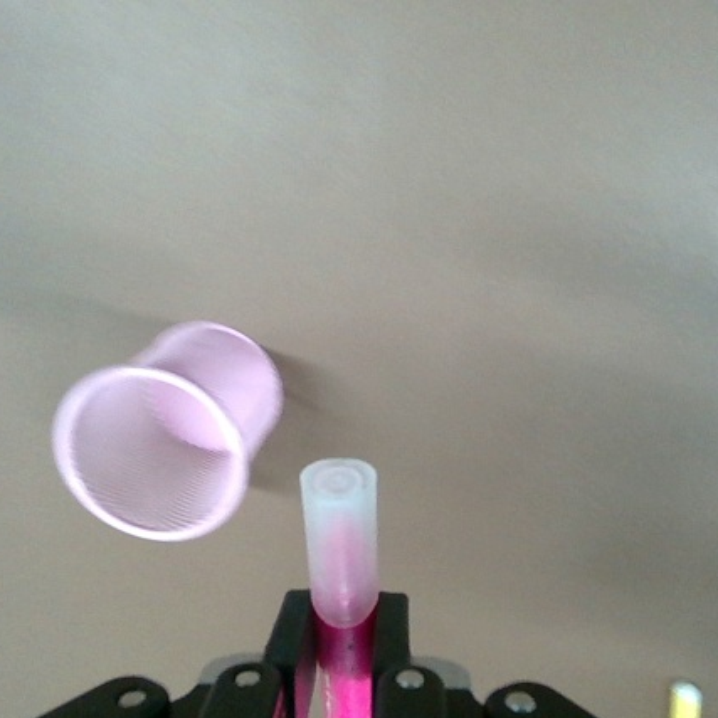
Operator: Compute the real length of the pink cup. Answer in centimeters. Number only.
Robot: 12.5
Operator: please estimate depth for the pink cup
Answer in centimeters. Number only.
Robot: 38.9
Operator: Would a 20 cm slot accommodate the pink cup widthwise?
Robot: yes
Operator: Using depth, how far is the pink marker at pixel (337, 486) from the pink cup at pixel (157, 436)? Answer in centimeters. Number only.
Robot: 28.6
